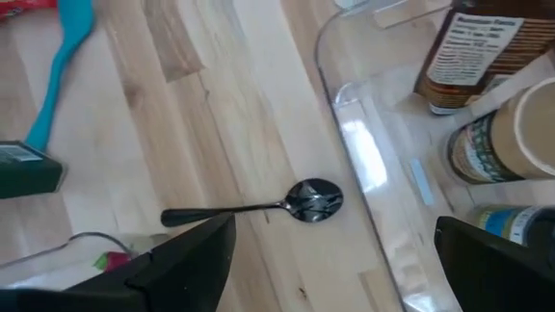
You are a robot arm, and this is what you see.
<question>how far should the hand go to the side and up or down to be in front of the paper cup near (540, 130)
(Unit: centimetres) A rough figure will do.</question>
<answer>Right by 12 cm, up by 2 cm</answer>
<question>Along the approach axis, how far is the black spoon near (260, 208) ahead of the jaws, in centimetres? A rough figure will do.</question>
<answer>17 cm</answer>
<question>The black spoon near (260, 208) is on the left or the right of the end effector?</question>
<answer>Left</answer>
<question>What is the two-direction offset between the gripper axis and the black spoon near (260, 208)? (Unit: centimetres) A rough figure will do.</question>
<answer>Left by 5 cm, down by 8 cm</answer>
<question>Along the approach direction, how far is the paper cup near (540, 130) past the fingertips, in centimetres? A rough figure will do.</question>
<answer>8 cm</answer>
